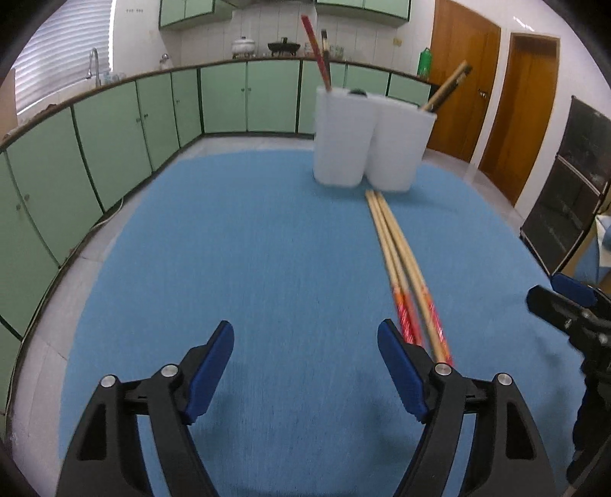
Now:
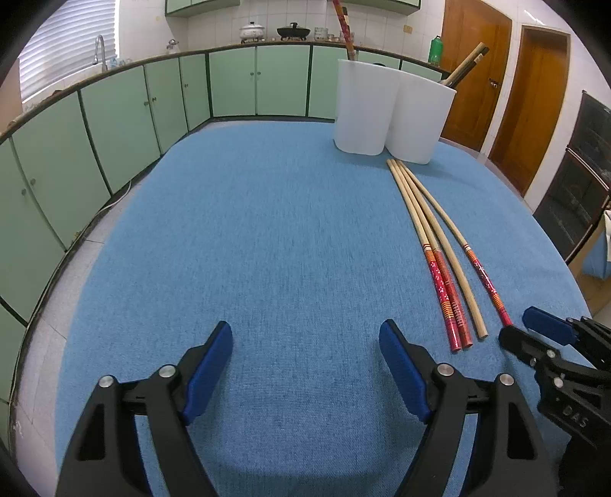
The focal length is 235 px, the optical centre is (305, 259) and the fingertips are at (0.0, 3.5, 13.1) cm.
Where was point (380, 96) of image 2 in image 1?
[357, 127]
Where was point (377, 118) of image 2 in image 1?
[355, 149]
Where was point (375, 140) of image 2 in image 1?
[354, 171]
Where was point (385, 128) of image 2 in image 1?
[363, 159]
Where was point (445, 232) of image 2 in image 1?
[416, 270]
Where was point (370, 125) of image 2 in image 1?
[347, 157]
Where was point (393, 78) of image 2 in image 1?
[370, 108]
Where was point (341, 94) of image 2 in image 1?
[318, 126]
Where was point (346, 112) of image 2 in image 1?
[324, 145]
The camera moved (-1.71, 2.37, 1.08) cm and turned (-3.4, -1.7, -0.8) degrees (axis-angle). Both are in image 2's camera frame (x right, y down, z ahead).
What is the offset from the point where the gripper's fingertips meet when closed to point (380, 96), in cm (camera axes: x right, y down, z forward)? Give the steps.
Same point in image 1: (357, 127)
Lens distortion: too large to triangulate
Depth by eye ≈ 20.9 cm
Right of the camera ≈ 8.5 cm
Down from the camera ≈ -18.6 cm
From the fingertips = (right, down, depth) − fingertips = (8.5, -18.6, 20.9) − (0.0, 3.5, 13.1) = (8.5, -22.1, 7.8) cm
Between the fingers? no
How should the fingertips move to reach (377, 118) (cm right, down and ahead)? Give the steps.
Same point in image 1: (355, 149)
Lens distortion: too large to triangulate
Depth by eye ≈ 23.4 cm
Right of the camera ≈ 8.7 cm
Down from the camera ≈ -16.9 cm
From the fingertips = (right, down, depth) − fingertips = (8.7, -16.9, 23.4) − (0.0, 3.5, 13.1) = (8.7, -20.4, 10.3) cm
Between the fingers? no
